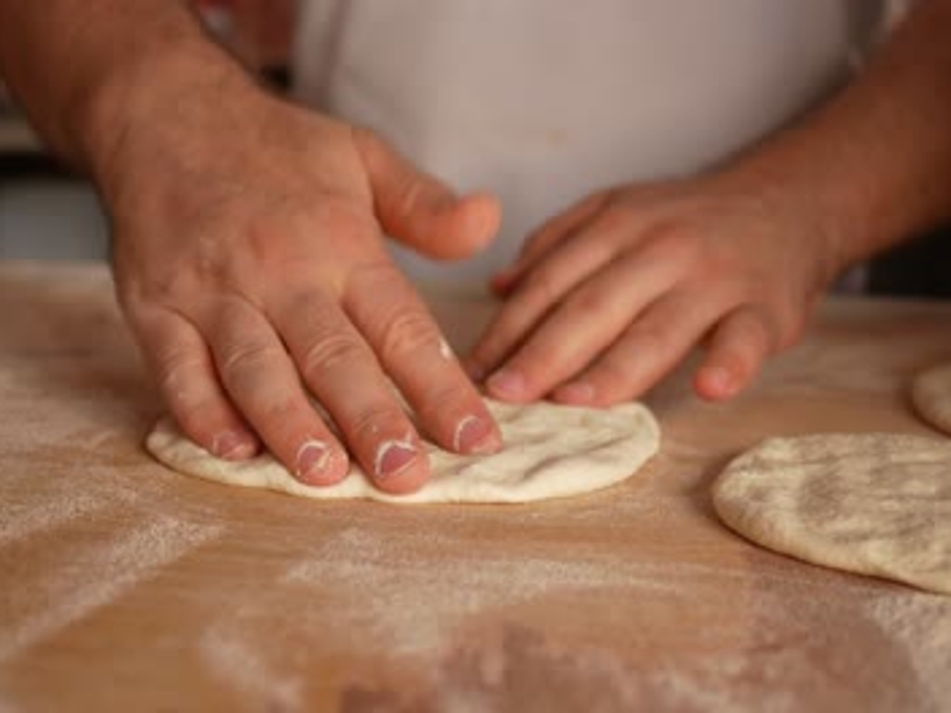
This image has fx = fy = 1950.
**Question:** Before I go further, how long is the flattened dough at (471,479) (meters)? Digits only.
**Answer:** 0.200

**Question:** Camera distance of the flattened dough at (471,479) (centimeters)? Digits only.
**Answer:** 75.8

